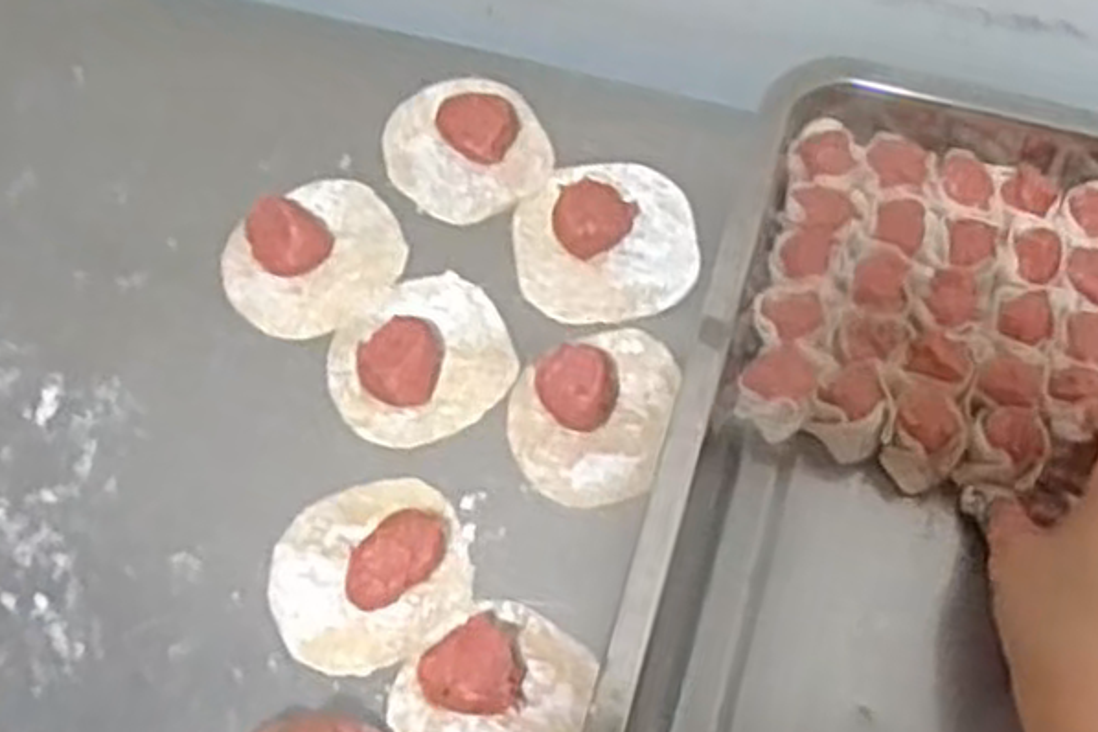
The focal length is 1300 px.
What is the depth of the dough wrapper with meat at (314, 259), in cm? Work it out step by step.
Endpoints: (234, 310), (379, 196)
Physical size: about 8.2 cm
Size in the image = sqrt((379 - 234)^2 + (310 - 196)^2) = 184 px
Depth = focal length * physical size / size in the image = 1300 * 8.2 / 184 = 57.9 cm
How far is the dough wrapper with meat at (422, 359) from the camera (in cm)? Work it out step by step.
Endpoints: (336, 410), (501, 315)
Physical size: about 8.1 cm
Size in the image = sqrt((501 - 336)^2 + (410 - 315)^2) = 190 px
Depth = focal length * physical size / size in the image = 1300 * 8.1 / 190 = 55.4 cm
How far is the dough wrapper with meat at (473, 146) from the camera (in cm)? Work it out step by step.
Endpoints: (382, 151), (554, 151)
Physical size: about 8.0 cm
Size in the image = 554 - 382 = 172 px
Depth = focal length * physical size / size in the image = 1300 * 8.0 / 172 = 60.5 cm
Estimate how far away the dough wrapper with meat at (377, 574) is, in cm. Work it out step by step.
Endpoints: (267, 577), (473, 577)
Physical size: about 8.2 cm
Size in the image = 473 - 267 = 206 px
Depth = focal length * physical size / size in the image = 1300 * 8.2 / 206 = 51.7 cm
